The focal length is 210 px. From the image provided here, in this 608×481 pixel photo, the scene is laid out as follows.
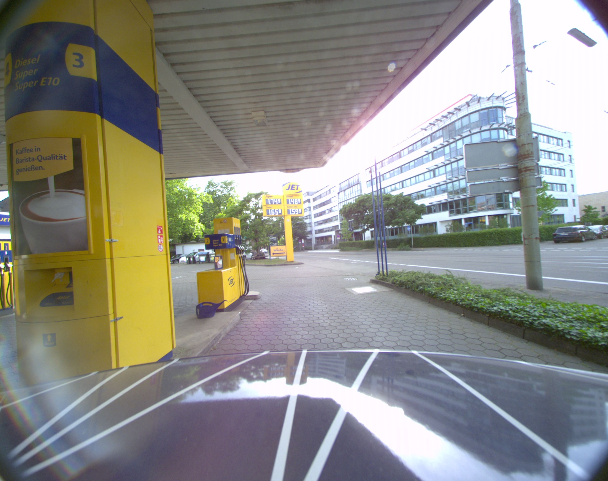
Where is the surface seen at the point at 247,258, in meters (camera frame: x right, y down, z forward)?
(-8.09, 2.15, 29.87)

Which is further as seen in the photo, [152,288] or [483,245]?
[483,245]

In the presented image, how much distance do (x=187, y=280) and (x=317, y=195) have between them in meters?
69.6

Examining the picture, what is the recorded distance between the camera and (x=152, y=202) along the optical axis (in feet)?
8.63

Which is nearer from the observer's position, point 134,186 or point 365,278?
point 134,186

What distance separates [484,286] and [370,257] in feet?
50.3

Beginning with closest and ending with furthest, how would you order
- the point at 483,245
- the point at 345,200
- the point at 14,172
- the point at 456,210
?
the point at 14,172 → the point at 483,245 → the point at 456,210 → the point at 345,200

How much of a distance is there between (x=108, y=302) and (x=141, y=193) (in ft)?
4.01

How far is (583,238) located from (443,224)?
1710cm

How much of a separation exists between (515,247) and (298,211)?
22.1 metres

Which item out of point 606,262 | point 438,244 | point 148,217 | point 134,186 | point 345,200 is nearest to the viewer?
point 134,186

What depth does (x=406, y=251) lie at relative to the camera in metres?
27.3

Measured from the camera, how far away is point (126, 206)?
2.23 meters

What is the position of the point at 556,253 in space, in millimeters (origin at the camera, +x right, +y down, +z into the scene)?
(17723, 718, 15050)

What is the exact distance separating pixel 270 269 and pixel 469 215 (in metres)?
32.4

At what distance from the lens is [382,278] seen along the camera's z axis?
26.6ft

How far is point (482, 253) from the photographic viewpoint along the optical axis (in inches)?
725

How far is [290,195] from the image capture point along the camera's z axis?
68.4 ft

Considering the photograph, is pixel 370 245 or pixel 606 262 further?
pixel 370 245

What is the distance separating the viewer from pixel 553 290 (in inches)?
263

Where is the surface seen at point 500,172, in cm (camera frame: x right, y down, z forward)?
(568, -204, 622)

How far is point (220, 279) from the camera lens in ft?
15.4

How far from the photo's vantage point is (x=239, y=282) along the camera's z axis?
5.87m
